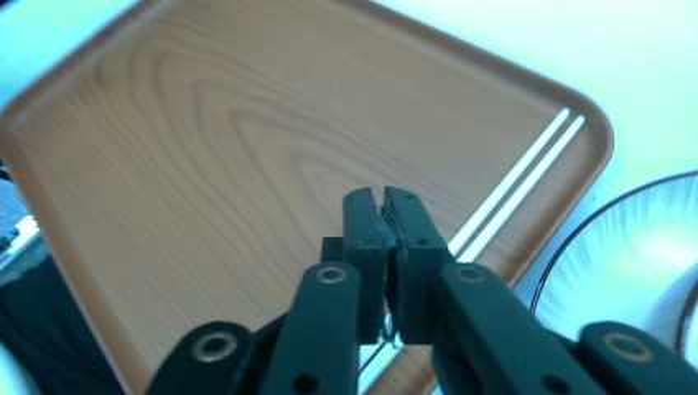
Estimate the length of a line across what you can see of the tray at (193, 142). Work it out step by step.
Actual size ≈ 32.7 cm
Edges: (41, 227), (540, 79)
Apparent size = √((540 − 41)² + (227 − 79)²) = 520 px
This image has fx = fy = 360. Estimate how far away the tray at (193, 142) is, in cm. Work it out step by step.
Distance = focal length × actual size / apparent size = 360 × 32.7 / 520 = 22.6 cm
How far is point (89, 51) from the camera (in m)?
0.314
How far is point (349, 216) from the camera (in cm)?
9.2
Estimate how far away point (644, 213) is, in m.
0.147
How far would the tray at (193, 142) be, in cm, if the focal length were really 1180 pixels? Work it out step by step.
Distance = focal length × actual size / apparent size = 1180 × 32.7 / 520 = 74.2 cm
